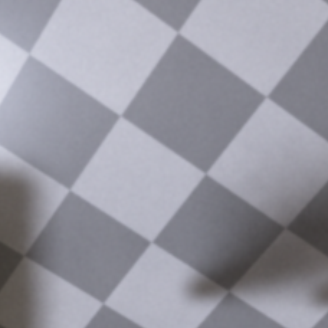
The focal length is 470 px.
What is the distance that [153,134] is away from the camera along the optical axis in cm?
12.3

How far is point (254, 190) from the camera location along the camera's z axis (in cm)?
12.3

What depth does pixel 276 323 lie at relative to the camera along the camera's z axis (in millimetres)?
139

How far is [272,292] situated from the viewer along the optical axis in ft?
0.44

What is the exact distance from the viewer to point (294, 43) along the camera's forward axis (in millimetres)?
105

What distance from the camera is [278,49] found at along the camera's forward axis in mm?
107
